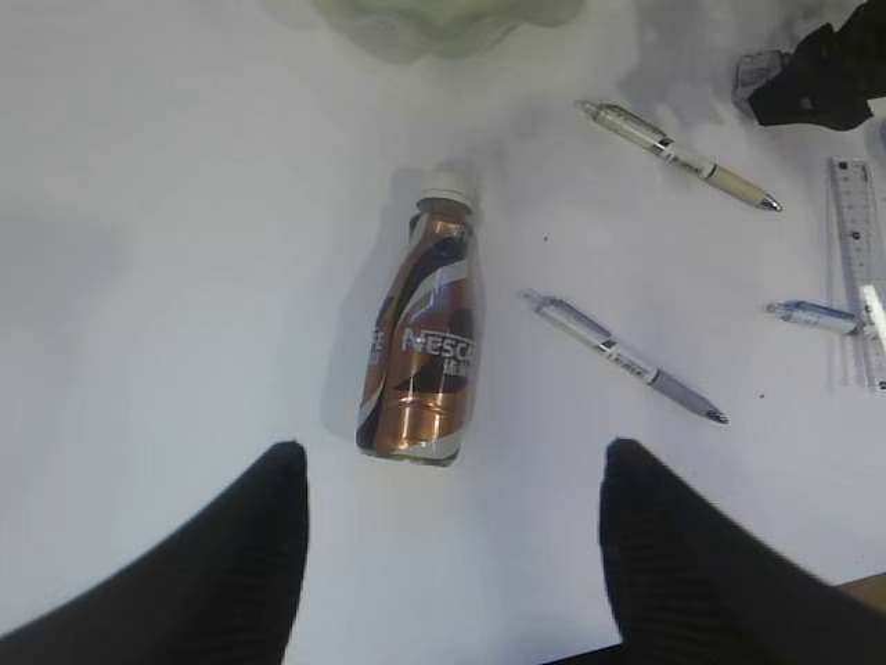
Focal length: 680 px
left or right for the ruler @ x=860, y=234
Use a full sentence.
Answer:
To center on the ruler @ x=860, y=234, the arm must translate right.
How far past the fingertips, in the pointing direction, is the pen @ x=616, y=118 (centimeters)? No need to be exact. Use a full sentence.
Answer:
The remaining forward travel before the fingers are even with the pen @ x=616, y=118 is 35 cm.
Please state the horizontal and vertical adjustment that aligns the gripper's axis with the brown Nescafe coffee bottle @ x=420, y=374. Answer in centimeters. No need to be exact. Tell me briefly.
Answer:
Shift 2 cm left and 9 cm down.
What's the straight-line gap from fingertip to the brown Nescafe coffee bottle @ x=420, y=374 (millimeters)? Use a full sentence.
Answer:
From the fingertips, the distance to the brown Nescafe coffee bottle @ x=420, y=374 comes to 234 mm.
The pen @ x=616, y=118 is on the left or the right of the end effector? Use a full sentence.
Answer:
To reach the pen @ x=616, y=118, the hand has to go right.
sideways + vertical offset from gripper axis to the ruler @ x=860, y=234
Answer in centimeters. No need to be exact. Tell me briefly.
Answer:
Shift 27 cm right and 4 cm down.
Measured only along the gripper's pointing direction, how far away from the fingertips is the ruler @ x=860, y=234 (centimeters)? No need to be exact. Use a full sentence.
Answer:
In the pointing direction, the distance still to close between the jaws and the ruler @ x=860, y=234 is 34 cm.
